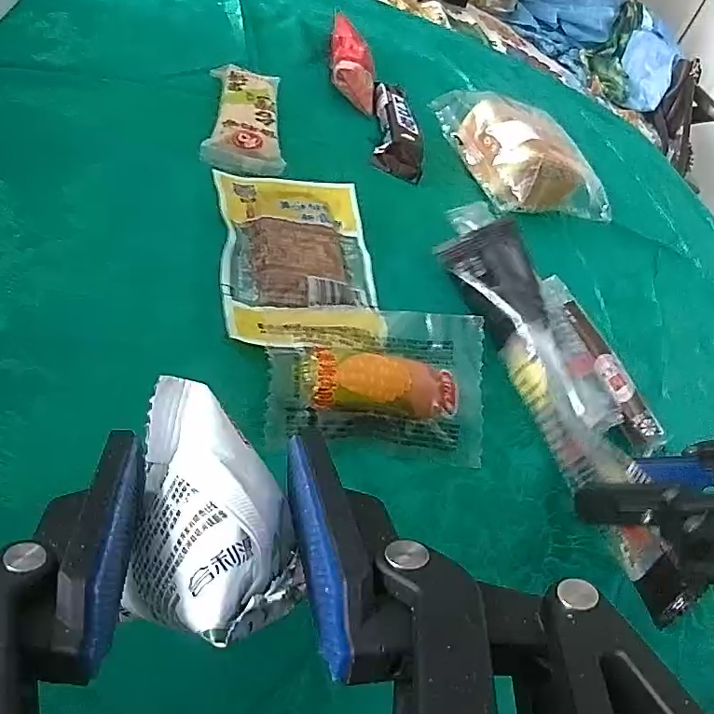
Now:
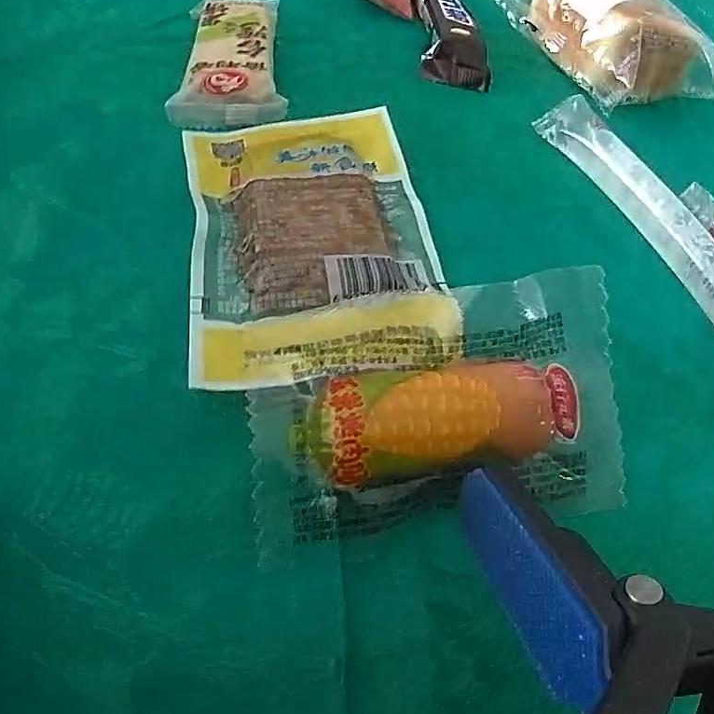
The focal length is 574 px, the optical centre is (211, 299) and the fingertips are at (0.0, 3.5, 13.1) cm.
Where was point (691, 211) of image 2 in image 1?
[548, 293]
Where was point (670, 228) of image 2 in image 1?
[532, 301]
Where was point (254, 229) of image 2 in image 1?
[264, 249]
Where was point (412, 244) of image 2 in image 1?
[359, 279]
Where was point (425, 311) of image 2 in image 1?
[366, 321]
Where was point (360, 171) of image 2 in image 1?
[332, 225]
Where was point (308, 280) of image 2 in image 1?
[296, 288]
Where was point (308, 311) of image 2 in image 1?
[295, 308]
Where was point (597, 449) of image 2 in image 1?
[466, 427]
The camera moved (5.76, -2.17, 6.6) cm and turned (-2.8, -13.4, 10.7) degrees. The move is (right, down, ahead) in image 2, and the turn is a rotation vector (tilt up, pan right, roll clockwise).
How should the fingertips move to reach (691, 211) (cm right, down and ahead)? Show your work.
In image 1: (548, 293)
Lens distortion: too large to triangulate
Estimated depth ≈ 16.3 cm
Right of the camera ≈ 18.7 cm
Down from the camera ≈ -3.4 cm
Offset = (right, down, depth) - fingertips = (18.7, -3.4, 16.3) - (0.0, 3.5, 13.1) = (18.7, -6.9, 3.2) cm
Would closing now pinch that exact spot? no
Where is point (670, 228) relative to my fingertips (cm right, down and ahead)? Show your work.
In image 1: (532, 301)
Lens distortion: too large to triangulate
Estimated depth ≈ 15.0 cm
Right of the camera ≈ 15.9 cm
Down from the camera ≈ -2.4 cm
Offset = (right, down, depth) - fingertips = (15.9, -2.4, 15.0) - (0.0, 3.5, 13.1) = (15.9, -5.9, 1.9) cm
Would closing now pinch that exact spot? no
